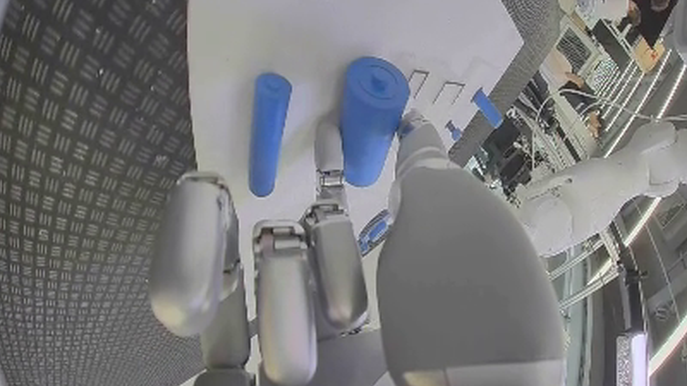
Operator: What is the depth value of the thinner blue peg (inches)?
Robot: The camera's distance to the thinner blue peg comes out to 3.3 inches.
Operator: Roughly how long would you say the thinner blue peg is (inches)?
Robot: The span of the thinner blue peg along its longest direction is 1.9 inches.
